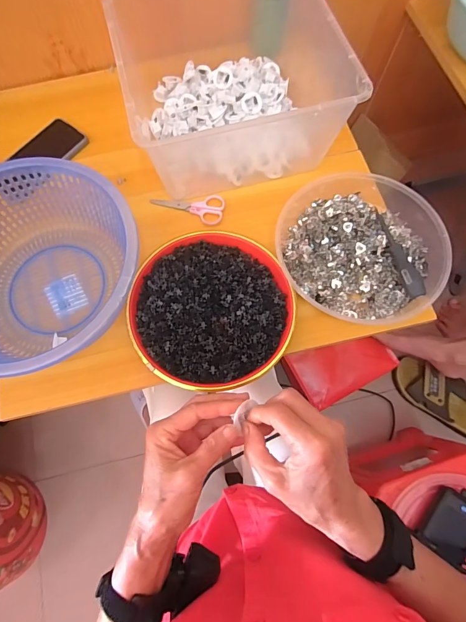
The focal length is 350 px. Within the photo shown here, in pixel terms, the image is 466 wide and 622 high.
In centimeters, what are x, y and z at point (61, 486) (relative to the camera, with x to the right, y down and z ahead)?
(-42.8, 43.8, 84.1)

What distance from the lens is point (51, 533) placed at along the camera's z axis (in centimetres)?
81.0

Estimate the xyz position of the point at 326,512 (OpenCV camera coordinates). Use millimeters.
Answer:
(72, 156, 273)

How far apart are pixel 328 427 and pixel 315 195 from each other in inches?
14.70

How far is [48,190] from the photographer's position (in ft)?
1.554

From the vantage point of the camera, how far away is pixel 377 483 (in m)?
0.647

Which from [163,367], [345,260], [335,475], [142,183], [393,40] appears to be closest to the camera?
[335,475]

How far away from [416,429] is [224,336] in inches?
27.27

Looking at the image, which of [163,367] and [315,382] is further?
[315,382]

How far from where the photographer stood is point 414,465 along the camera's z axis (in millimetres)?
655

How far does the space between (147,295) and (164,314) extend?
0.128ft

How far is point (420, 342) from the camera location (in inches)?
32.12

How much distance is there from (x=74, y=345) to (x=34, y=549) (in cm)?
70.2

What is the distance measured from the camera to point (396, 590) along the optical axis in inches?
11.17

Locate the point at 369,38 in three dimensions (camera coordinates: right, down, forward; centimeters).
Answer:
(27.3, -55.2, 72.5)

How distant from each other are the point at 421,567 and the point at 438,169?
3.270 ft

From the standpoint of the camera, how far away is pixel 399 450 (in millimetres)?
785

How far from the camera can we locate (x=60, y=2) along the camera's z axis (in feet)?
1.771

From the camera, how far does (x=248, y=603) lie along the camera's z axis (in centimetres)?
28.6

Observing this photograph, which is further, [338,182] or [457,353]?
[457,353]

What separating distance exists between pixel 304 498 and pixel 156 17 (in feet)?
2.307

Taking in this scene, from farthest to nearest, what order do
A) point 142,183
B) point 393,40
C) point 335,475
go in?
point 393,40 → point 142,183 → point 335,475

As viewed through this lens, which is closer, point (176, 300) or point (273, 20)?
point (176, 300)
